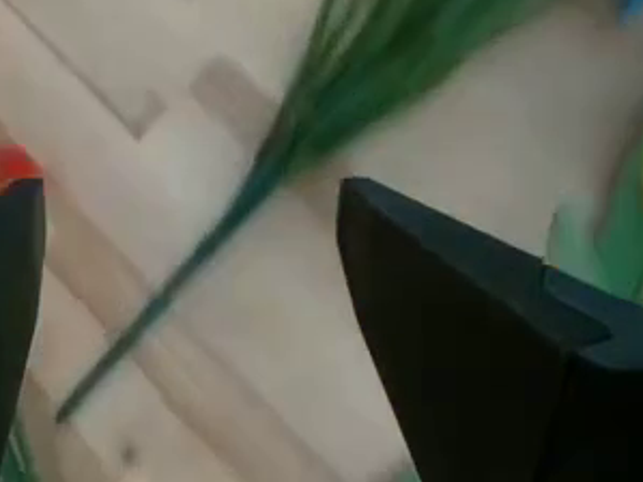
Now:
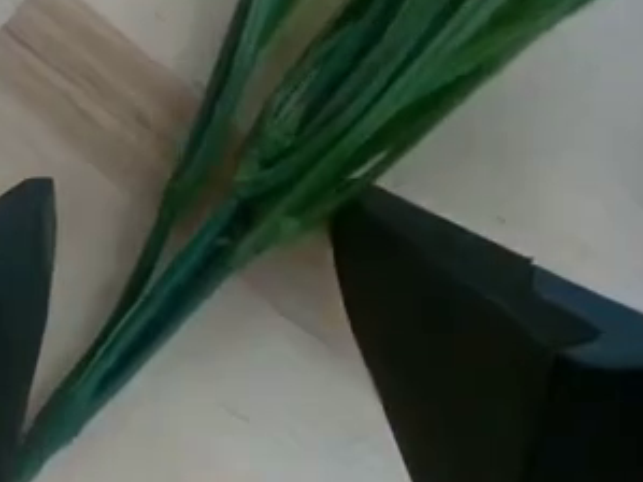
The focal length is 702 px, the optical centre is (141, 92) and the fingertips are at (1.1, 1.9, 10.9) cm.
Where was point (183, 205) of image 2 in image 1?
[268, 148]
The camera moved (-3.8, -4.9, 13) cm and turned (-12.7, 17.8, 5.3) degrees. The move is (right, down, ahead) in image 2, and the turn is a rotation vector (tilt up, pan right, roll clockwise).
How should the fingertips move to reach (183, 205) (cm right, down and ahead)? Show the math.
Match in image 1: (268, 148)
Lens distortion: small
Without the rotation = (268, 148) rotated by (12.7, -17.8, -5.3) degrees = (45, -11)
Disparity in y = -11 − 205 = -216 px
Pixels from centre = -11 − 92 = -103 px
Depth = (focal length × move down − pixels from centre × move ahead) ÷ disparity = (702 × (-4.9) − (-103) × 13) ÷ (-216) = (-3439.8 − (-1339)) ÷ (-216) = -2100.8 ÷ (-216) = 9.7 cm
Right of the camera = (x − centre x) × depth ÷ focal length = (183 − 141) × 9.7 ÷ 702 = 0.6 cm
Down from the camera = (y − centre y) × depth ÷ focal length = (205 − 92) × 9.7 ÷ 702 = 1.6 cm
From the fingertips = (right, down, depth) − fingertips = (0.6, 1.6, 9.7) − (1.1, 1.9, 10.9) = (-0.5, -0.3, -1.2) cm
Would closing now pinch that exact spot? yes
